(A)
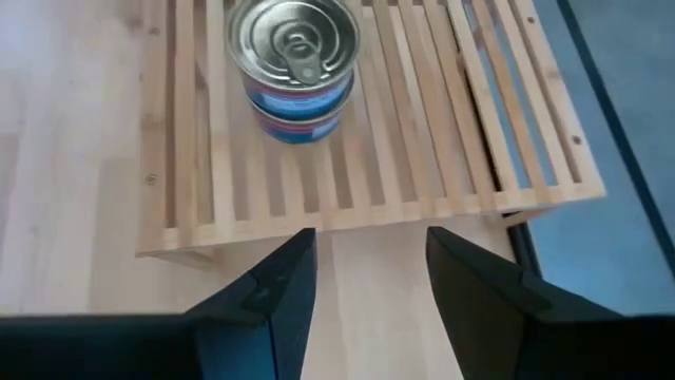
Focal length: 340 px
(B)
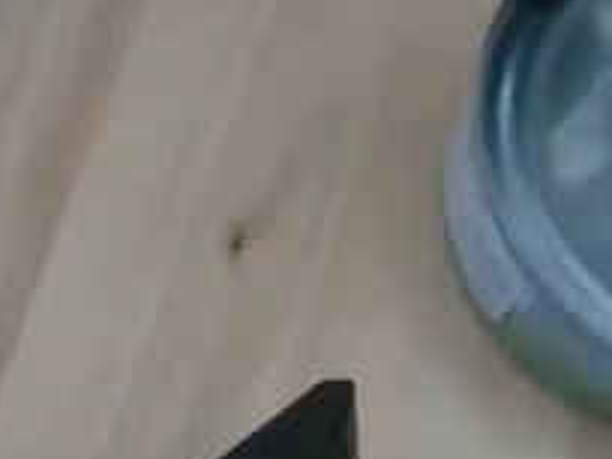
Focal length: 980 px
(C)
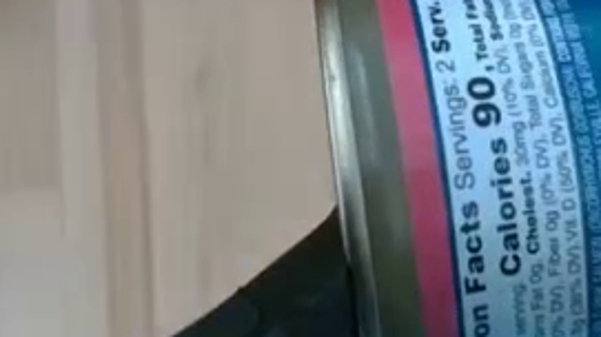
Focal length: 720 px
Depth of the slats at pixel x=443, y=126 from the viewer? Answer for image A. approximately 31.5 cm
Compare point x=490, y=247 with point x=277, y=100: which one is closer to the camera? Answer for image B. point x=490, y=247
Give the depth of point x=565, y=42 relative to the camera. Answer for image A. approximately 156.8 cm
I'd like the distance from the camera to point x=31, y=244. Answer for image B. approximately 16.9 cm
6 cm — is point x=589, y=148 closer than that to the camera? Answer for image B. no
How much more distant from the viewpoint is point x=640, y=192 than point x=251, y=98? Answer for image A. approximately 112.1 cm
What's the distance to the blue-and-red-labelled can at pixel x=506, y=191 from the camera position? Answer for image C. approximately 8.2 cm
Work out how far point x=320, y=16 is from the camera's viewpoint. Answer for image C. approximately 9.4 cm
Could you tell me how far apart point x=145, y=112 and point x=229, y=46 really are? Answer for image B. approximately 2.0 cm
